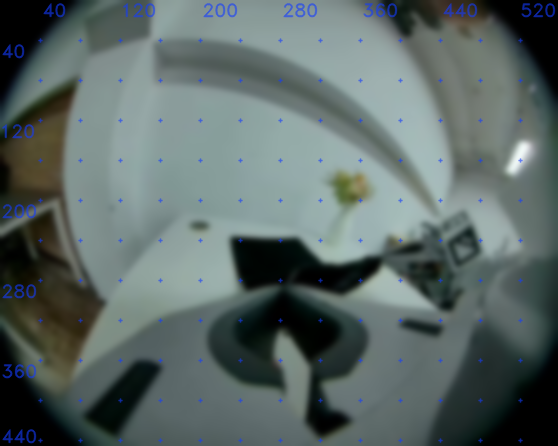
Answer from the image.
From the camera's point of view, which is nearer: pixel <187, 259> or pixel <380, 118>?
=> Pixel <187, 259> is closer to the camera.
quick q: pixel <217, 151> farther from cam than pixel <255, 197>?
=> No.
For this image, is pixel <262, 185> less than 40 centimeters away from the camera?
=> No.
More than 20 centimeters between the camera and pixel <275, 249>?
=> Yes.
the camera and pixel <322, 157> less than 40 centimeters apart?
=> No.
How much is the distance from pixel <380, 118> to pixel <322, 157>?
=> Straight line: 46.5 centimeters.
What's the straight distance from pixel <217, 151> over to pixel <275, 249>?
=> 51.8 centimeters or so.
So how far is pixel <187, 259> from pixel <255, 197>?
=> The distance is about 49.0 centimeters.
